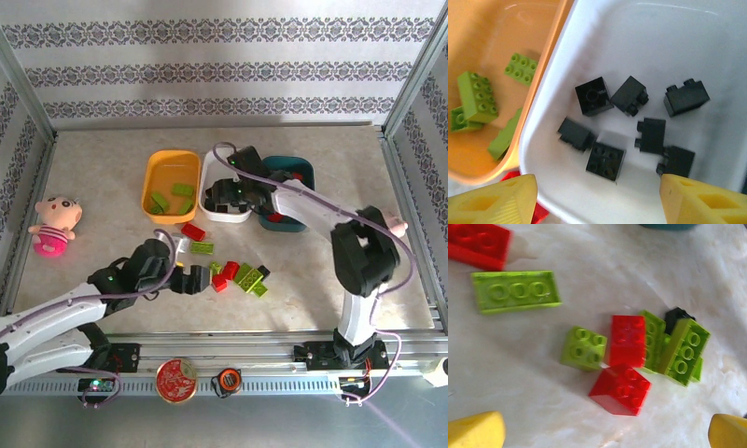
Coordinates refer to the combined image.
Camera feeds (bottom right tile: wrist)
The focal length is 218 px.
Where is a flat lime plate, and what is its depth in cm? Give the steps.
Position in the image: (516, 291)
Opposite edges: (475, 294), (556, 284)
Size in the image = sqrt((556 - 475)^2 + (294 - 284)^2) = 82 px
Actual size ≈ 6.3 cm
Distance from the camera = focal length * actual size / size in the image = 218 * 6.3 / 82 = 16.7 cm
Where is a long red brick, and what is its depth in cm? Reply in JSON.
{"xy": [468, 238], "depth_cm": 15.7}
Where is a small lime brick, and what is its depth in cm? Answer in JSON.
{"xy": [584, 347], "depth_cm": 18.3}
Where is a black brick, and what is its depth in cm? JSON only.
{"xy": [677, 314], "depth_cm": 25.0}
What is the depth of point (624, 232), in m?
0.269
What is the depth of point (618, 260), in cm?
25.3
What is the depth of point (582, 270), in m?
0.225
